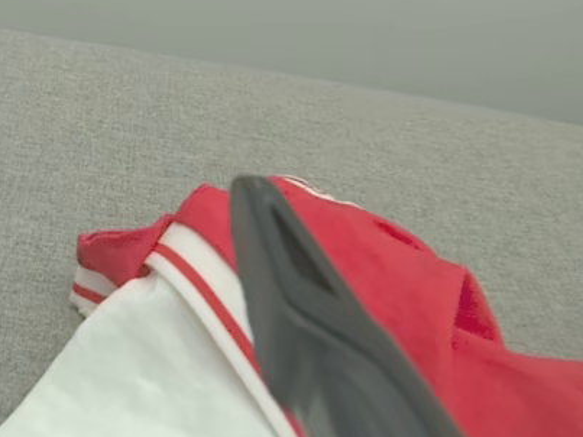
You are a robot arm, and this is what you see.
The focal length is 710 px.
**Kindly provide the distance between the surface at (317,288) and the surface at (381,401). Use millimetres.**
16

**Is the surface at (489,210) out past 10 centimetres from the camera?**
yep

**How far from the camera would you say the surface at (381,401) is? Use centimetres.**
7.7

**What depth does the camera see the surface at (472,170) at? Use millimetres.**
391

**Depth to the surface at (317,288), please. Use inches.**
3.5

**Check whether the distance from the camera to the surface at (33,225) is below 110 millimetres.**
nope

